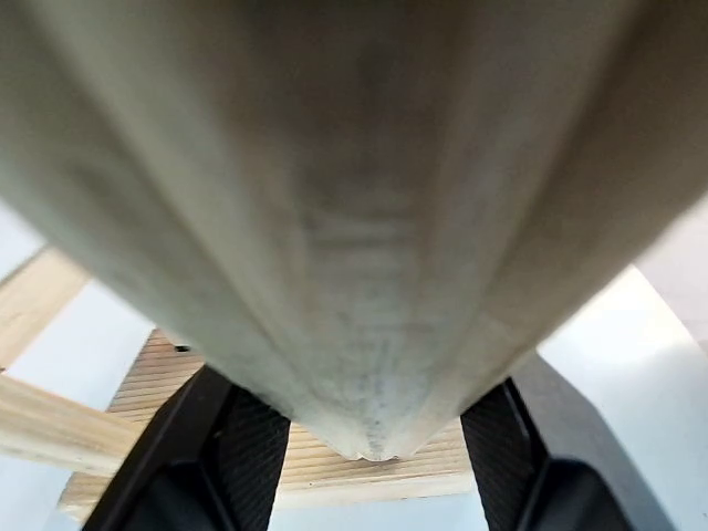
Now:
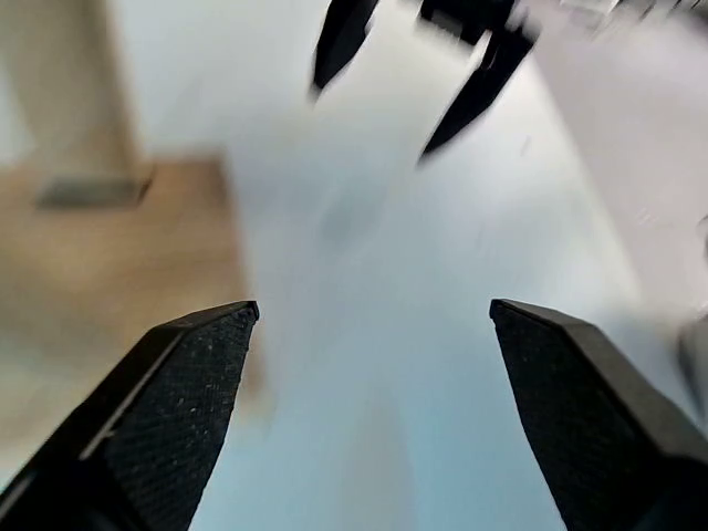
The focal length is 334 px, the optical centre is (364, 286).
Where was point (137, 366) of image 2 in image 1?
on the gripper
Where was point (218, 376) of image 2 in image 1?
on the gripper
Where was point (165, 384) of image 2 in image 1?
on the gripper
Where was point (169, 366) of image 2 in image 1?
on the gripper
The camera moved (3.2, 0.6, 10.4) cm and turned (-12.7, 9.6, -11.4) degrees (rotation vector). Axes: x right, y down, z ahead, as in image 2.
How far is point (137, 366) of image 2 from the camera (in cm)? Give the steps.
Match in image 1: it moves with the camera, so can't triangulate
Depth by eye ≈ 5.9 cm
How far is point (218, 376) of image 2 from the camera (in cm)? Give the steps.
Match in image 1: it moves with the camera, so can't triangulate
Depth by eye ≈ 7.7 cm
